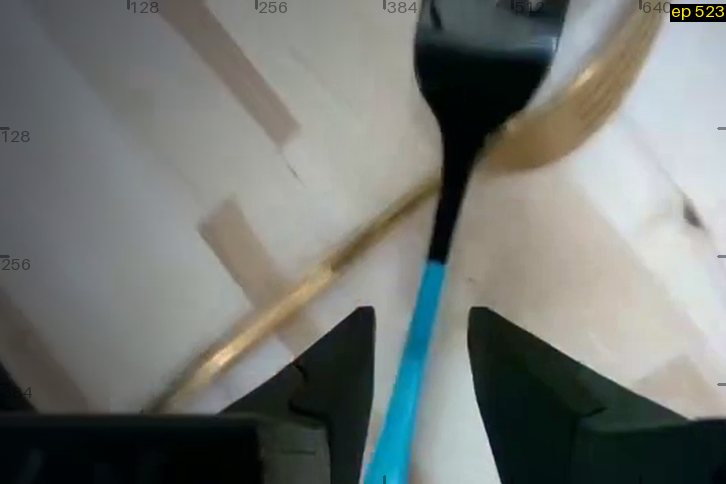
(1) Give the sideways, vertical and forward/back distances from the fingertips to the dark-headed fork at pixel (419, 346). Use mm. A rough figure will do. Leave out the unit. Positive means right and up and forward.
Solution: -2, -4, -3
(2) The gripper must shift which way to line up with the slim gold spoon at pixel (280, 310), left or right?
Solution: left
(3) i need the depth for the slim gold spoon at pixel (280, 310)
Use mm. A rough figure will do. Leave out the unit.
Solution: 123
